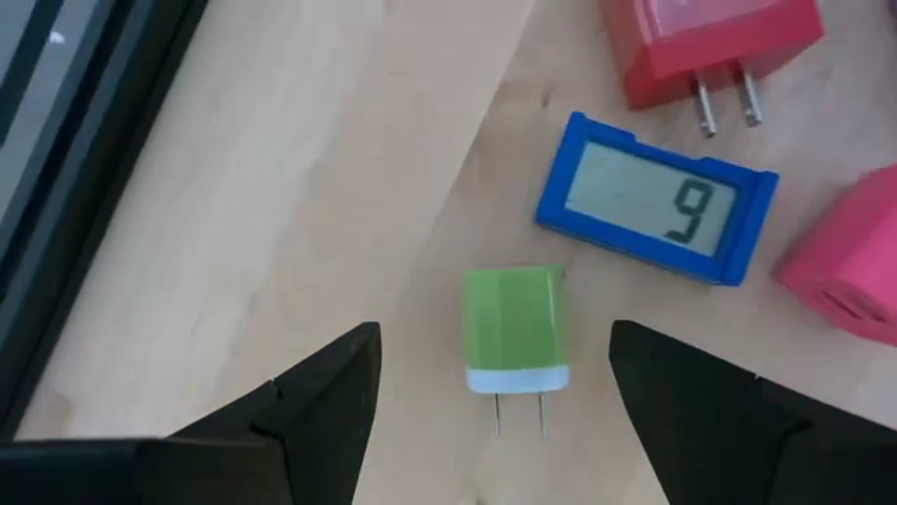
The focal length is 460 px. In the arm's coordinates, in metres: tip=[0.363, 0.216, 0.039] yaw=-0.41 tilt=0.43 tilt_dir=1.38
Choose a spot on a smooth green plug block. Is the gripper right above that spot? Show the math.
Smooth green plug block: at (515, 323)
Going straight down, the gripper lands at: (495, 330)
Error right in the image ≈ 0.006 m
Error up in the image ≈ 0.002 m
Image right, in the arm's axes = (cos(yaw), sin(yaw)) = (cos(-0.41), sin(-0.41)) = (0.917, -0.399)
Image up, in the arm's axes = (-sin(yaw), cos(yaw)) = (0.399, 0.917)
Move = error right · image right + error up · image up = 0.006 · (0.917, -0.399) + 0.002 · (0.399, 0.917) = (0.006, -0.001) m
Target = tip + move = (0.363, 0.216) + (0.006, -0.001) = (0.369, 0.215) m
Distance to move = √(0.006² + (-0.001)²) = 0.006 m
Lined up (within 0.02 m)? 0.006 < 0.02, so yes
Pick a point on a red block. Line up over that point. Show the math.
Red block: at (680, 37)
Going straight down, the gripper lands at: (495, 330)
Error right in the image ≈ 0.050 m
Error up in the image ≈ 0.077 m
Image right, in the arm's axes = (cos(yaw), sin(yaw)) = (cos(-0.41), sin(-0.41)) = (0.917, -0.399)
Image up, in the arm's axes = (-sin(yaw), cos(yaw)) = (0.399, 0.917)
Move = error right · image right + error up · image up = 0.050 · (0.917, -0.399) + 0.077 · (0.399, 0.917) = (0.077, 0.051) m
Target = tip + move = (0.363, 0.216) + (0.077, 0.051) = (0.440, 0.267) m
Distance to move = √(0.077² + 0.051²) = 0.092 m
Already lined up (within 0.02 m)? 0.092 ≥ 0.02, so no
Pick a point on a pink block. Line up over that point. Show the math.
Pink block: at (836, 272)
Going straight down, the gripper lands at: (495, 330)
Error right in the image ≈ 0.087 m
Error up in the image ≈ 0.015 m
Image right, in the arm's axes = (cos(yaw), sin(yaw)) = (cos(-0.41), sin(-0.41)) = (0.917, -0.399)
Image up, in the arm's axes = (-sin(yaw), cos(yaw)) = (0.399, 0.917)
Move = error right · image right + error up · image up = 0.087 · (0.917, -0.399) + 0.015 · (0.399, 0.917) = (0.086, -0.021) m
Target = tip + move = (0.363, 0.216) + (0.086, -0.021) = (0.449, 0.195) m
Distance to move = √(0.086² + (-0.021)²) = 0.089 m
Already lined up (within 0.02 m)? 0.089 ≥ 0.02, so no
